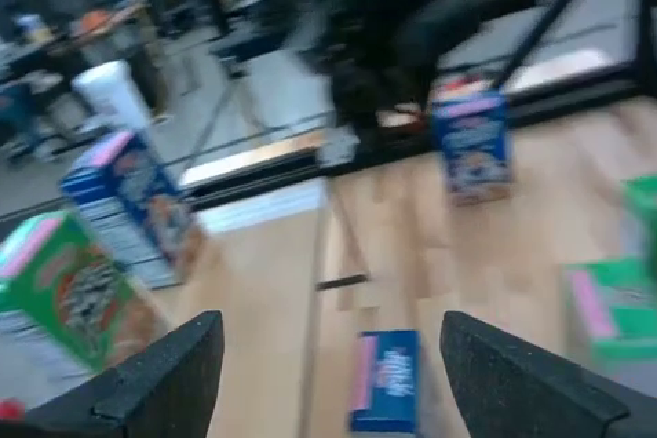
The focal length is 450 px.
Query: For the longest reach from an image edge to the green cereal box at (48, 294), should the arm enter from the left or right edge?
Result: Right
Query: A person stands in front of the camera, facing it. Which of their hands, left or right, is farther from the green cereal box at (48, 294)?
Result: Left
